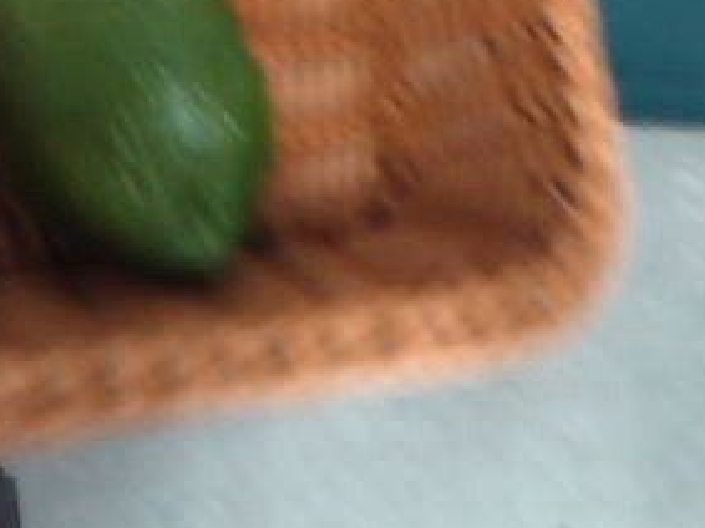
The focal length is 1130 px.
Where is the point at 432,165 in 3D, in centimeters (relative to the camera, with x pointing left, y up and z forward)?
(-1.9, 2.3, 26.7)

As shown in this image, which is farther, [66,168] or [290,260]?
[290,260]

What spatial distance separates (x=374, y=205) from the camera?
0.278 metres

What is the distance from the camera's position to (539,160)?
0.242 metres

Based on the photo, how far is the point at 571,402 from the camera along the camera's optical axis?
0.967 feet

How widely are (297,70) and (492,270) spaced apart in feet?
0.257

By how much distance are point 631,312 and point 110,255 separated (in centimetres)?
14.4

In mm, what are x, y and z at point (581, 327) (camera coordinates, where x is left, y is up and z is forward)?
(-61, -17, 300)

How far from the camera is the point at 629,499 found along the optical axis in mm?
295

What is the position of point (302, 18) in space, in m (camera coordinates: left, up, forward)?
(0.012, 0.061, 0.281)

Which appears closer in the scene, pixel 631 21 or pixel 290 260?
pixel 290 260

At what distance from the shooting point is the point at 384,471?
0.278 m

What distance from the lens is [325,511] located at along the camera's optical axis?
0.894 feet

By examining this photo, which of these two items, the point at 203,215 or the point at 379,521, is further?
the point at 379,521

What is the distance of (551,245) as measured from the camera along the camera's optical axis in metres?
0.235

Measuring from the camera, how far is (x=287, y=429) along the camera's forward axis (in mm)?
273

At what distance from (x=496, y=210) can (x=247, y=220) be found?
0.056m

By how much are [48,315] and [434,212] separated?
0.294 feet

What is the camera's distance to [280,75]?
27.7 centimetres

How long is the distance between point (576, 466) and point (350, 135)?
0.104 m

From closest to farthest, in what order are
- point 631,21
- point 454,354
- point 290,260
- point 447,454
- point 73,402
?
point 73,402 → point 454,354 → point 290,260 → point 447,454 → point 631,21

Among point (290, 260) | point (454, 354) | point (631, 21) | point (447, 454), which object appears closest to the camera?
point (454, 354)

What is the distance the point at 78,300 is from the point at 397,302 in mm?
66
